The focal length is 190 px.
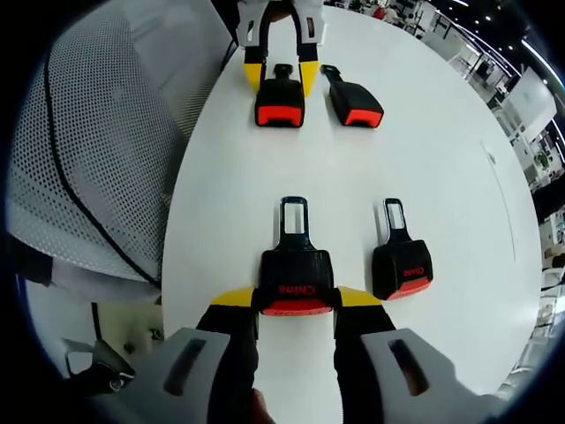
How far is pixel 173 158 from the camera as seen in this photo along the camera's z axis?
0.17 metres

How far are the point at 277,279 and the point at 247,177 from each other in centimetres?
9.3

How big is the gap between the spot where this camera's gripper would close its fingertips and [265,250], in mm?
43

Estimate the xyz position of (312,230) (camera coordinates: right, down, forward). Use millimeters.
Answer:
(20, 15, 152)

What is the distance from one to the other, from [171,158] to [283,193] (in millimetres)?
131

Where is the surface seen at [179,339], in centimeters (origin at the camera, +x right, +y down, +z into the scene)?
(-4.4, 5.1, 5.3)

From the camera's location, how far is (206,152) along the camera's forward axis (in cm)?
17.1

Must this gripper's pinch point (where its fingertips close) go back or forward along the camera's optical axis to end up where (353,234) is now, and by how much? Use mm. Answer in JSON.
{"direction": "forward", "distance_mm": 29}

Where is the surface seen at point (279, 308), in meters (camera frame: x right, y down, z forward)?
(-0.006, 0.062, 0.109)

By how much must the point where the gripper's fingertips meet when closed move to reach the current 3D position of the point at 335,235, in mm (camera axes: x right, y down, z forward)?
(36, -43, 27)

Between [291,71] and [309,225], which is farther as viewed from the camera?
[291,71]

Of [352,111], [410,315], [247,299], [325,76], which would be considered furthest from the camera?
[325,76]

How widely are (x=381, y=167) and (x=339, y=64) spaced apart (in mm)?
261

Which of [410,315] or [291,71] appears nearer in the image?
[410,315]

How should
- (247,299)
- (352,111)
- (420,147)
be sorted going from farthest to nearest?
(420,147) → (352,111) → (247,299)

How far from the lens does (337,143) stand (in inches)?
7.46

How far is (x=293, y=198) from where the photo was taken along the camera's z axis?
159 mm

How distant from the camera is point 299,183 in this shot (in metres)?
0.17

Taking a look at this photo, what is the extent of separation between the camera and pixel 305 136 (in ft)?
0.62

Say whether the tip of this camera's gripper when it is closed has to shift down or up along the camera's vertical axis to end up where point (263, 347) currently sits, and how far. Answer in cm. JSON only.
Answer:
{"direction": "down", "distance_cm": 4.1}

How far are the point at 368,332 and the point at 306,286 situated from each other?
0.06 meters

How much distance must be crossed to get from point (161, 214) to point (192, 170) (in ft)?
0.17

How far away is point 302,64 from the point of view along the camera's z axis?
0.545ft

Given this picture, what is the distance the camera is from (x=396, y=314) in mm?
131

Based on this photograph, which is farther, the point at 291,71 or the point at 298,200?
the point at 291,71

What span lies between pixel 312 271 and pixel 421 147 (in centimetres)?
24.0

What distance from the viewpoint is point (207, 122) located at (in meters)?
0.19
